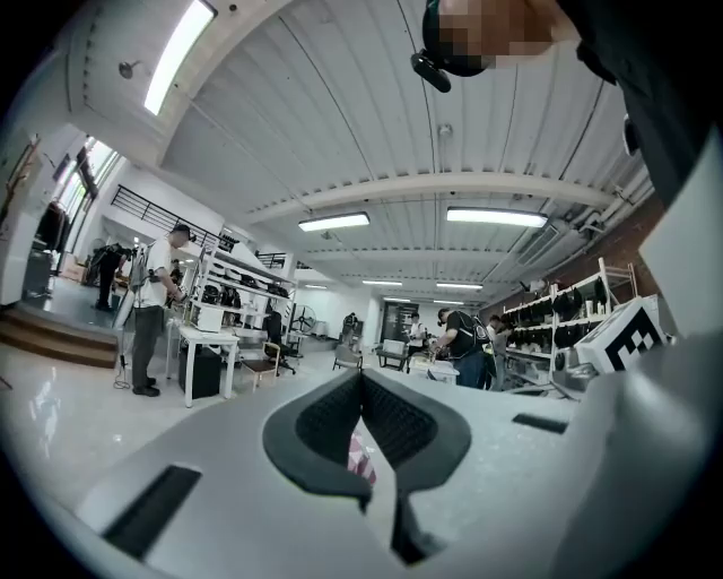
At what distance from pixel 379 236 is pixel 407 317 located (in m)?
3.12

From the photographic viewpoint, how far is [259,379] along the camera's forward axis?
2.20 metres

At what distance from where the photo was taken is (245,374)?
2.28 m

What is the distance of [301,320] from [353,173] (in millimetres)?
3817

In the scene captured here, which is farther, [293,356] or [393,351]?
[293,356]

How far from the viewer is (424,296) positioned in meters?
5.16

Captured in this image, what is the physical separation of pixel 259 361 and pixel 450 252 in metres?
3.90

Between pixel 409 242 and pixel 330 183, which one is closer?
pixel 330 183

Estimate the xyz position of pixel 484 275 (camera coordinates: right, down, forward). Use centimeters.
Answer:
(342.6, -30.1, 406.5)

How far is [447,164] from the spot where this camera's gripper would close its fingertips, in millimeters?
2129

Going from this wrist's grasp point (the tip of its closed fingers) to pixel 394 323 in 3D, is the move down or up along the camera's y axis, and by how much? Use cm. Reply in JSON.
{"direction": "down", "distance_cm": 119.0}

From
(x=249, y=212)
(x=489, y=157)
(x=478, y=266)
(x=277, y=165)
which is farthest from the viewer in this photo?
(x=478, y=266)

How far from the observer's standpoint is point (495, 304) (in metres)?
4.89

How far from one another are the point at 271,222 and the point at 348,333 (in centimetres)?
390.4

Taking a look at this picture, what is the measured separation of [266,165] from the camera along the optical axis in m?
1.74

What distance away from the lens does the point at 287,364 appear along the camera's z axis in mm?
3184

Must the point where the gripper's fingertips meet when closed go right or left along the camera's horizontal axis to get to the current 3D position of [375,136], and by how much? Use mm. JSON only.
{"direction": "right", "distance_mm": 147}

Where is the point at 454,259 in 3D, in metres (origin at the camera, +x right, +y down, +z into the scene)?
(2.012, -0.567, 3.299)

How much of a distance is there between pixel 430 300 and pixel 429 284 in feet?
1.91

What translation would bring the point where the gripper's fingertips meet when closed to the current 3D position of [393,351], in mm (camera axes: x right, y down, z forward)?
(723, 1337, 3357)

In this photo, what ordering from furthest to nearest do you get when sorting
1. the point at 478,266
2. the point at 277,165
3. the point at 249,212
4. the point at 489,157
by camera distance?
the point at 478,266, the point at 249,212, the point at 277,165, the point at 489,157

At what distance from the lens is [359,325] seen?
535.9 centimetres

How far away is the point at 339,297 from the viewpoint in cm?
577.2

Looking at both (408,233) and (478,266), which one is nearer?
(408,233)

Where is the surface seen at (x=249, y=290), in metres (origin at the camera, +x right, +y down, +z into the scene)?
(-1.945, 0.067, 2.691)

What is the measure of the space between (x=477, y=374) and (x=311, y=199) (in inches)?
125.04

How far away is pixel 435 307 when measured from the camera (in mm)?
5355
